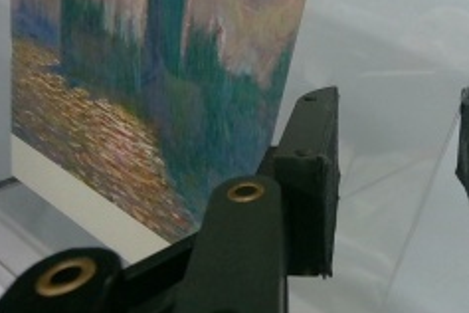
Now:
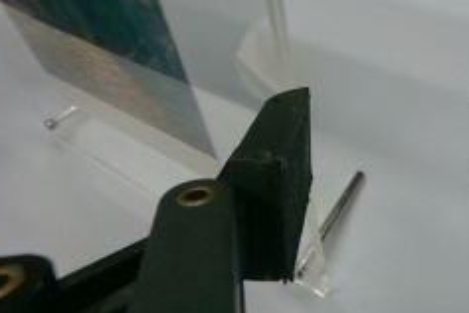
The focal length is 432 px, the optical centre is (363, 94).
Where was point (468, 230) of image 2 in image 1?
out of view
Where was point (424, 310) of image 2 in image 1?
out of view
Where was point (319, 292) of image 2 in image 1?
out of view
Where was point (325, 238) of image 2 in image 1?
out of view
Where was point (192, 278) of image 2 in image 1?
on the gripper
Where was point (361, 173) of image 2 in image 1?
out of view
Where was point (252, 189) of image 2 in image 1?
on the gripper
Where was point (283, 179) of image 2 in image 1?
on the gripper
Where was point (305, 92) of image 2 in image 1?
on the gripper
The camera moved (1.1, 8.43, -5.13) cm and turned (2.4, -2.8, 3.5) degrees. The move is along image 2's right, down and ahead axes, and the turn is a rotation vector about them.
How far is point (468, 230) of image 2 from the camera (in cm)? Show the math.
In image 1: out of view, so can't triangulate
Estimated depth ≈ 23.3 cm
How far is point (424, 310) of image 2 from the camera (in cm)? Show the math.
In image 1: out of view, so can't triangulate
Estimated depth ≈ 21.2 cm
